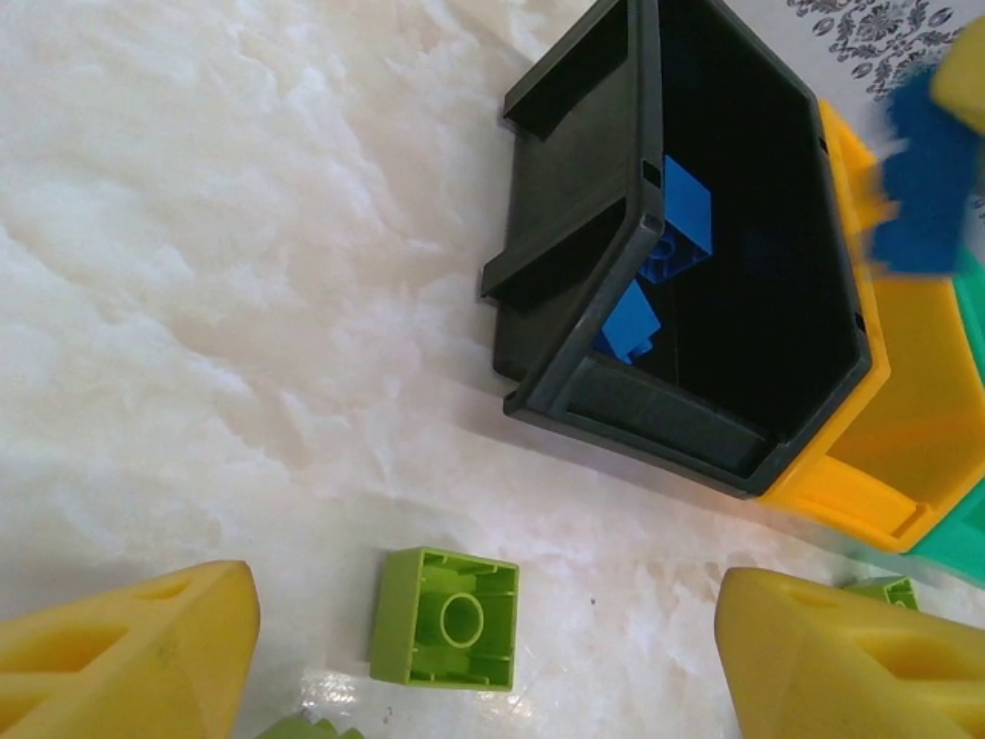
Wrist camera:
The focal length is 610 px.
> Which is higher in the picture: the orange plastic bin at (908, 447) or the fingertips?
The orange plastic bin at (908, 447) is higher in the picture.
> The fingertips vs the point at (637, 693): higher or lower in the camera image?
In the camera image, the fingertips appear higher than the point at (637, 693).
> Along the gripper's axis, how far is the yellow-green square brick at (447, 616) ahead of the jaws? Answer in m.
0.046m ahead.
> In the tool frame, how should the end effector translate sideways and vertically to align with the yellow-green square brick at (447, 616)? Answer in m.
It's 0.010m left and 0.055m down.
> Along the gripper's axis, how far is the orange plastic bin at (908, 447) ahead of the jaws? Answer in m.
0.184m ahead.
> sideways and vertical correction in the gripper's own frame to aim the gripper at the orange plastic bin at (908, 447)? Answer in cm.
Move the gripper 21.0cm right and 9.1cm down.
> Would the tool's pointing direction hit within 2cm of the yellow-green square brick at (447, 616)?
No
